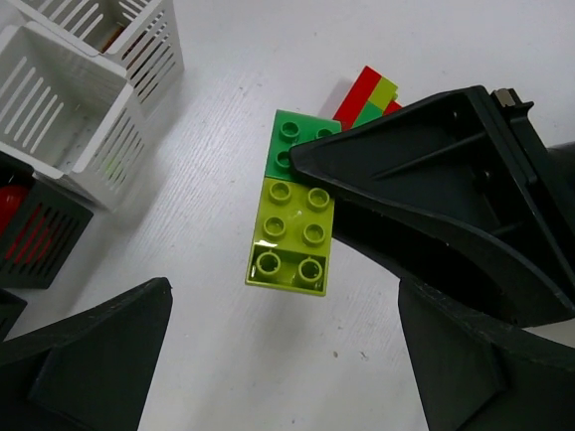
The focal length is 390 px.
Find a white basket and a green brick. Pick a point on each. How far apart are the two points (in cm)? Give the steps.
White basket: at (59, 108), depth ≈ 32.4 cm
Green brick: at (288, 260), depth ≈ 15.5 cm
Difference in the image plane ≈ 23.1 cm
Depth difference = 32.4 - 15.5 = 16.9 cm
Total distance = √(difference in the image plane² + depth difference²) = √(23.1² + 16.9²) = 28.6 cm
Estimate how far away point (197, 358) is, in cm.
34.0
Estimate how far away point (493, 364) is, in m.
0.079
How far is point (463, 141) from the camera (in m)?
0.158
